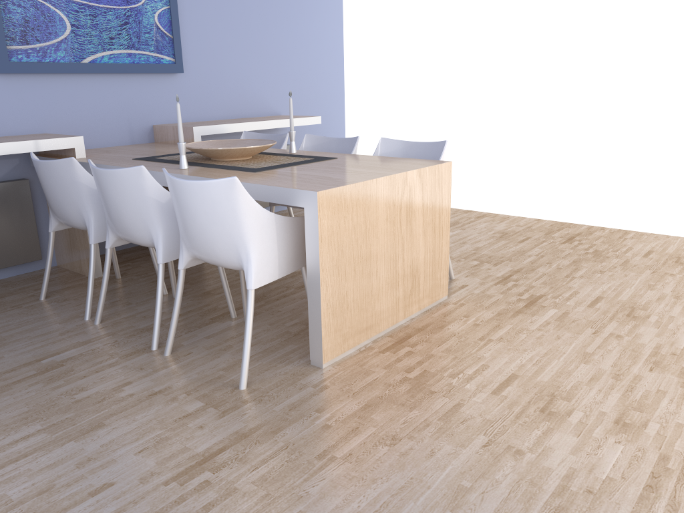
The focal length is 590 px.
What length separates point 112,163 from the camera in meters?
3.10

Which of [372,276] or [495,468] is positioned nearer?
[495,468]

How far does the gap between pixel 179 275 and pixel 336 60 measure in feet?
12.3

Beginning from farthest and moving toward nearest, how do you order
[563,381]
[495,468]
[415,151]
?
[415,151], [563,381], [495,468]

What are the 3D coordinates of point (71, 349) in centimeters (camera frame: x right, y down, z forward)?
(-119, 41, 261)

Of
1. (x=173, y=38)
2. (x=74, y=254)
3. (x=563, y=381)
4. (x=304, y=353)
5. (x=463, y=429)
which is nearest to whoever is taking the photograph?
(x=463, y=429)

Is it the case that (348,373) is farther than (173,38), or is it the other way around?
(173,38)

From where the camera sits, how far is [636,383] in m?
2.21

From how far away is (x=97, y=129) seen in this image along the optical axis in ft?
12.8

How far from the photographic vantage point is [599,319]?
280cm

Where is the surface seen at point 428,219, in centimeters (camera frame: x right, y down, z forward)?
(41, -18, 283)

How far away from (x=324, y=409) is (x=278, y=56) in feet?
12.3

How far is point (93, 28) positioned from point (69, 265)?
1.50 metres

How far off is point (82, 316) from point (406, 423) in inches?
72.4

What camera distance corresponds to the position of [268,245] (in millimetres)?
2242

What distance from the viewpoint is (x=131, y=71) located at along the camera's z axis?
13.0 ft

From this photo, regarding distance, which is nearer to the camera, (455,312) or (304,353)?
(304,353)

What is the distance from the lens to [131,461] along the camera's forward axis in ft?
5.95

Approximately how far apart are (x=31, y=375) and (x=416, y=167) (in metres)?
1.86

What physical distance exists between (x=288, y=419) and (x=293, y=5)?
409 centimetres

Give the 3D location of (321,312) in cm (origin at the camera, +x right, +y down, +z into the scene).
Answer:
(-8, 22, 231)

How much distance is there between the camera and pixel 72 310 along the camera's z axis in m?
3.06

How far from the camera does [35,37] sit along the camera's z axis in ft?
11.4
